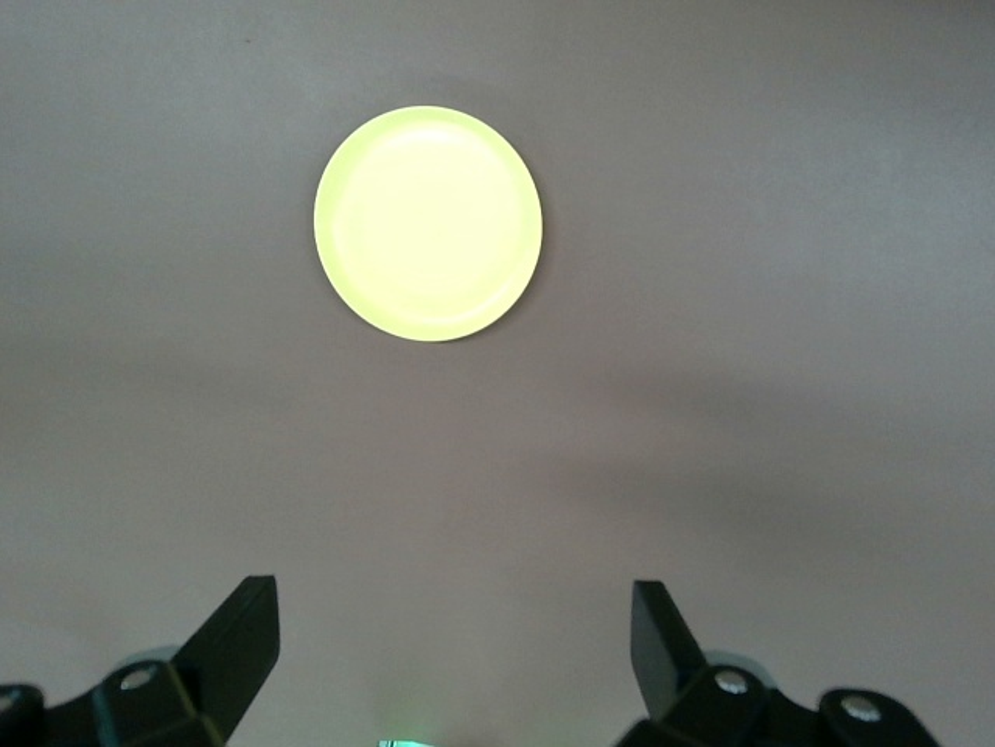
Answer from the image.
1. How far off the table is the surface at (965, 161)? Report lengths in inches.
Its height is 0.0 in.
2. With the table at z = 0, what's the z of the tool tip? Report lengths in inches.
The drop is 14.5 in.
